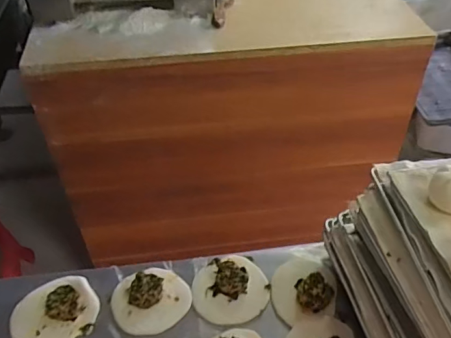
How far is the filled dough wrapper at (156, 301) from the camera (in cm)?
55.7
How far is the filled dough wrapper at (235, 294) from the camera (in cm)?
56.9
